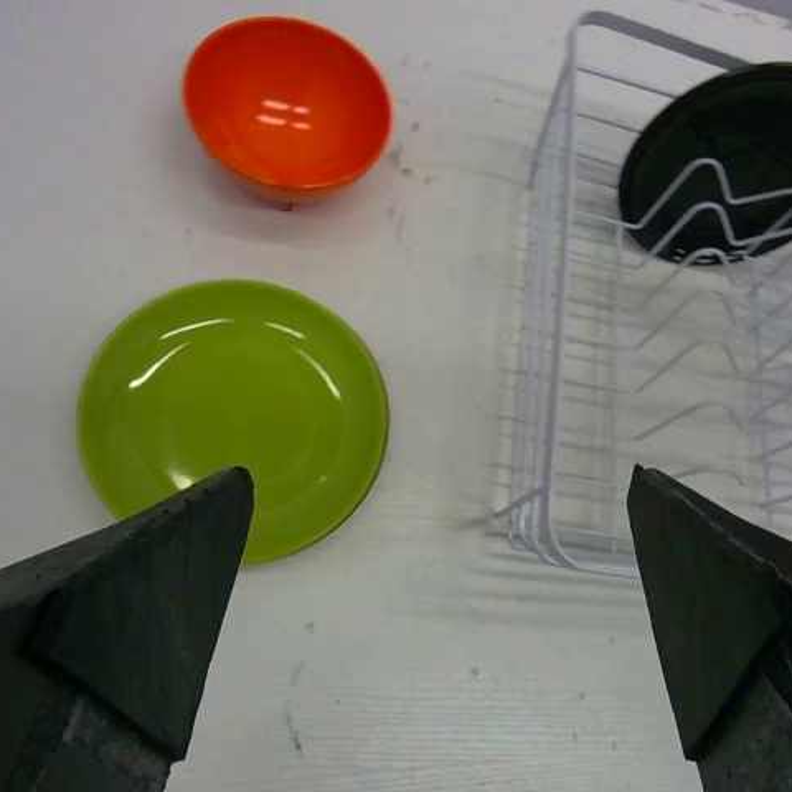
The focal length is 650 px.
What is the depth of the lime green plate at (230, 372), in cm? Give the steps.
True size ≈ 15.3 cm
Edge pixels: (91, 365), (380, 463)
Size in the image = sqrt((380 - 91)^2 + (463 - 365)^2) = 305 px
Depth = focal length * true size / size in the image = 650 * 15.3 / 305 = 32.6 cm
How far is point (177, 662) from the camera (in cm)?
10.9
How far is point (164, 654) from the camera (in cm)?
10.4
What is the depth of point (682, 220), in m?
0.387
